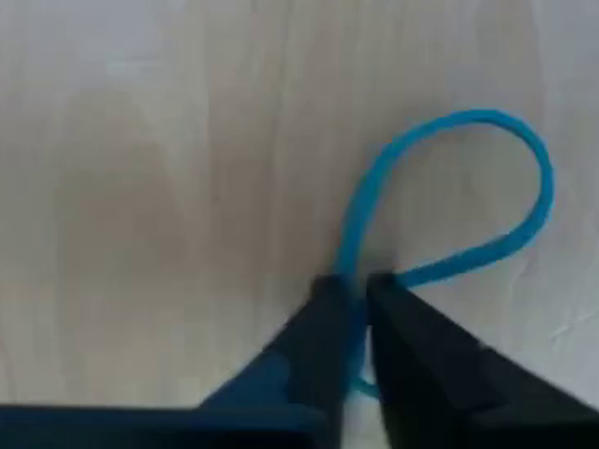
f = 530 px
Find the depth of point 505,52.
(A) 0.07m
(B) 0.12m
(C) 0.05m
A
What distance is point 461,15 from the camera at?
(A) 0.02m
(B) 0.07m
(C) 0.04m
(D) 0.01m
B
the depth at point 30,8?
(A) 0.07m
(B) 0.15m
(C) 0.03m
A
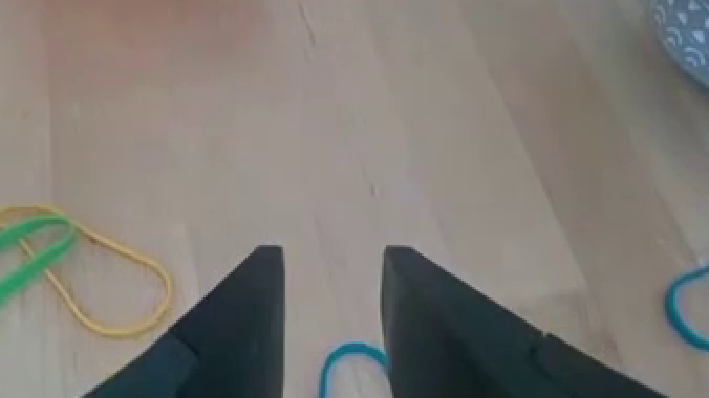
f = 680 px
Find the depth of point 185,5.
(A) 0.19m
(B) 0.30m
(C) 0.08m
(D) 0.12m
B
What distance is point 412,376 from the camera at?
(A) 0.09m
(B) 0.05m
A
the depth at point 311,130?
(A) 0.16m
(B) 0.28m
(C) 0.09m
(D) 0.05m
B
